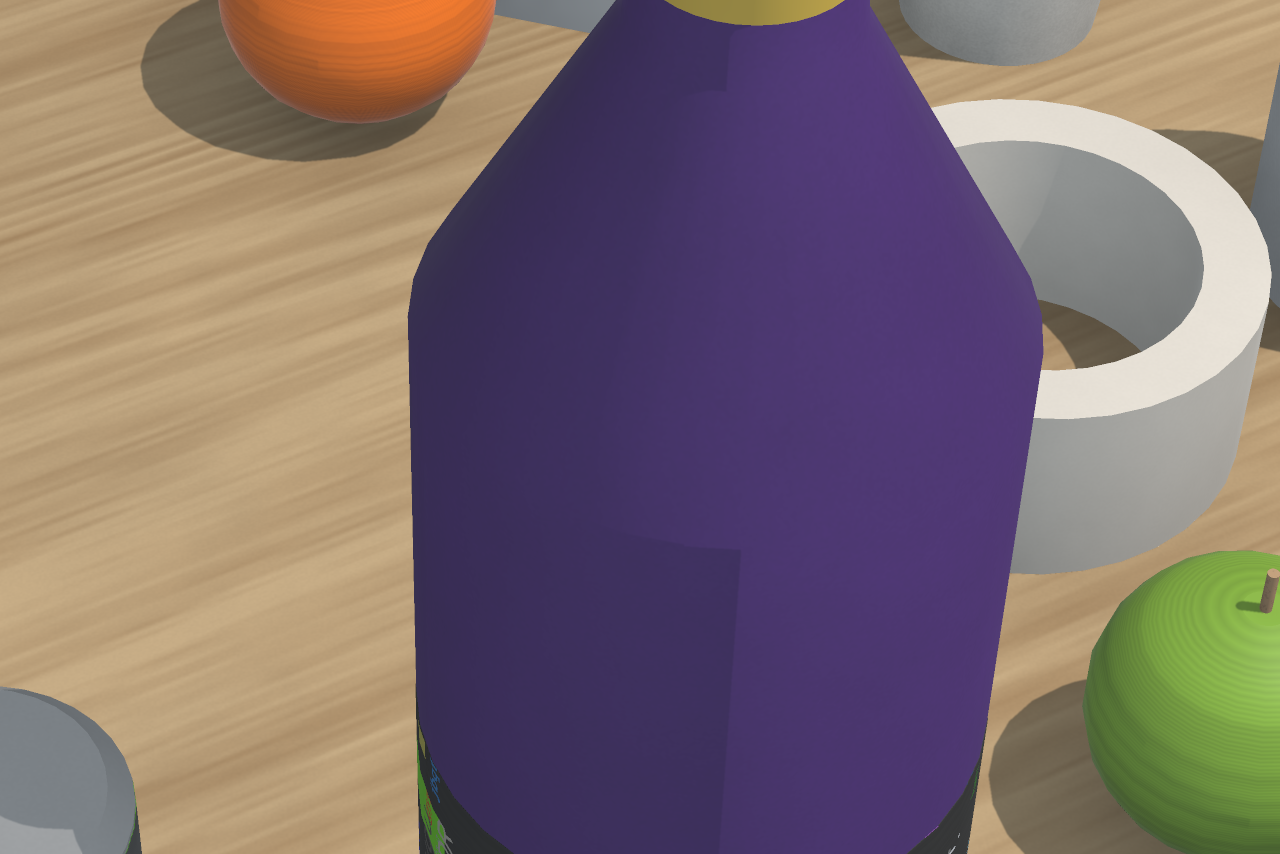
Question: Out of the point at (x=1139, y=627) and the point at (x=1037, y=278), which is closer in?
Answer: The point at (x=1139, y=627).

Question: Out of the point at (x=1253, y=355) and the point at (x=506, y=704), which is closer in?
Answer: The point at (x=506, y=704).

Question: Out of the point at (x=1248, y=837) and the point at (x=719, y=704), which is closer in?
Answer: The point at (x=719, y=704).

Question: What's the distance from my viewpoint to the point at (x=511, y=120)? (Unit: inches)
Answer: 34.4 inches.

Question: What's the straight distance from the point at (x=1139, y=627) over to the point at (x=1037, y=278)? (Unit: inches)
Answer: 6.2 inches.

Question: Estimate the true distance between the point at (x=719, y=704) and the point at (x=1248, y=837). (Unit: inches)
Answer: 9.4 inches.

